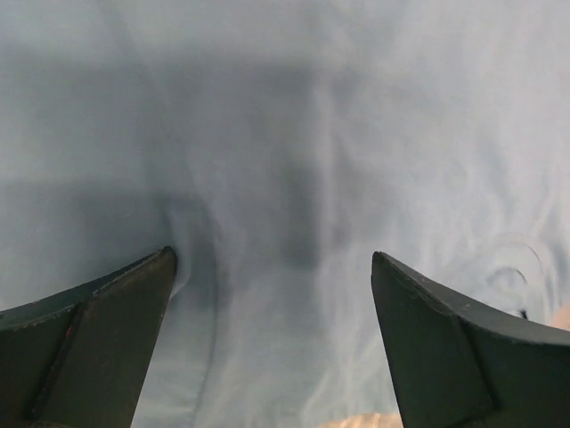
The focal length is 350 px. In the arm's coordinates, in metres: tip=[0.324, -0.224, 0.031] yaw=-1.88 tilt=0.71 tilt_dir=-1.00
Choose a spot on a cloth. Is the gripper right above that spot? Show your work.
Cloth: pixel (288, 140)
Going straight down, the gripper lands at: (250, 239)
Gap right in the image ≈ 0.019 m
Gap up in the image ≈ 0.046 m
Image right, in the arm's axes = (cos(yaw), sin(yaw)) = (cos(-1.88), sin(-1.88)) = (-0.304, -0.953)
Image up, in the arm's axes = (-sin(yaw), cos(yaw)) = (0.953, -0.304)
Move = gap right * image right + gap up * image up = 0.019 * (-0.304, -0.953) + 0.046 * (0.953, -0.304) = (0.038, -0.032) m
Target = tip + move = (0.324, -0.224) + (0.038, -0.032) = (0.362, -0.256) m
Distance to move = sqrt(0.038^2 + (-0.032)^2) = 0.050 m
Lined up (within 0.02 m)? 0.050 >= 0.02, so no
